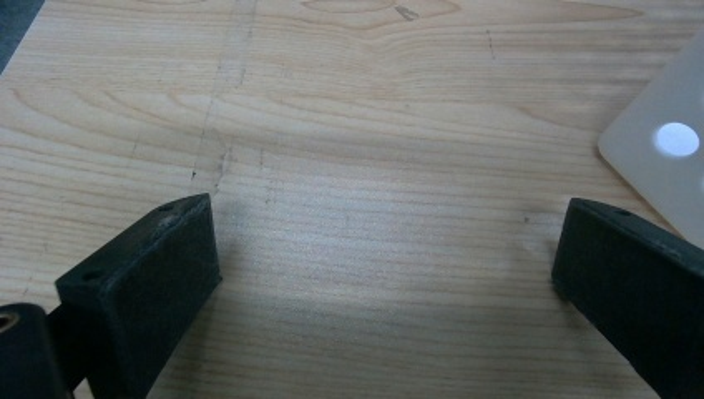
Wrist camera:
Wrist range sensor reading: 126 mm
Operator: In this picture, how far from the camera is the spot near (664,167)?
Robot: 9.4 centimetres
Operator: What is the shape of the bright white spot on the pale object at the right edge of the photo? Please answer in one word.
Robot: Round
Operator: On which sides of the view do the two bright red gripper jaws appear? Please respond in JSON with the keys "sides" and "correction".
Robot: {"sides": ["left", "right"], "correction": "The gripper jaws are black, not bright red."}
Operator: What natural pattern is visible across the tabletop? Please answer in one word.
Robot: Grain
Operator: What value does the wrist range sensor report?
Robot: 126 mm
